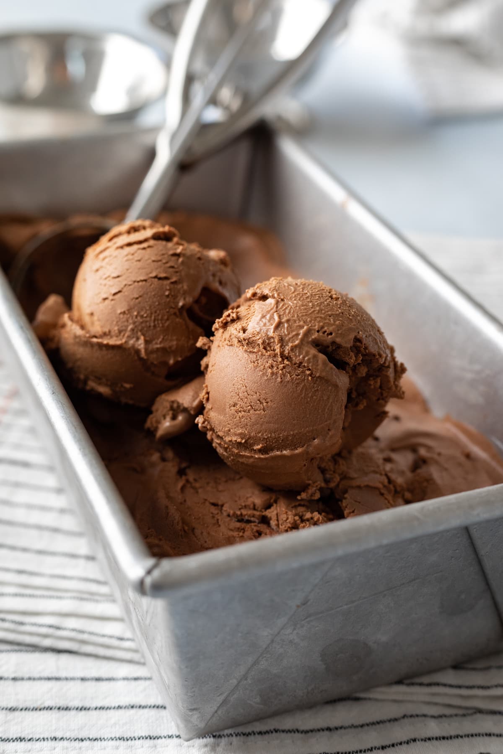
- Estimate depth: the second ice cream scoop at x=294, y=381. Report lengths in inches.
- 12 in
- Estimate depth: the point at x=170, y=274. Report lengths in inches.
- 14 in
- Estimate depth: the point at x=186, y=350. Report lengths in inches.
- 14 in
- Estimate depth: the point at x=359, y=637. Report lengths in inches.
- 12 in
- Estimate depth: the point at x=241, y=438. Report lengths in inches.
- 13 in
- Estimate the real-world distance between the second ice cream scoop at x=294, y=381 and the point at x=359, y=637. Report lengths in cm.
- 7 cm
